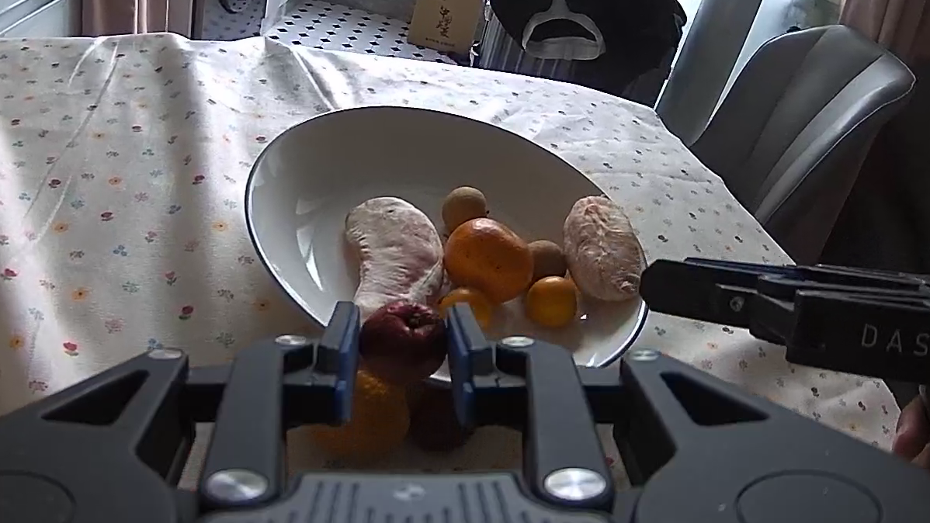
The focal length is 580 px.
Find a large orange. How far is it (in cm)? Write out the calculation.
Pixel: (489, 258)
Endpoints: (448, 239), (531, 279)
Apparent size = sqrt((531 - 448)^2 + (279 - 239)^2) = 92 px
True size: about 4.4 cm
Distance from the camera = focal length * true size / apparent size = 580 * 4.4 / 92 = 27.7 cm
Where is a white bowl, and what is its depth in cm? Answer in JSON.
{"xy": [329, 163], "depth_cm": 32.1}
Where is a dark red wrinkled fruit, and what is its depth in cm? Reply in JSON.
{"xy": [403, 345], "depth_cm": 13.6}
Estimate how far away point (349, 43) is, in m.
2.425
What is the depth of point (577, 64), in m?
1.246
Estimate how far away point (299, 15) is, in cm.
255.8
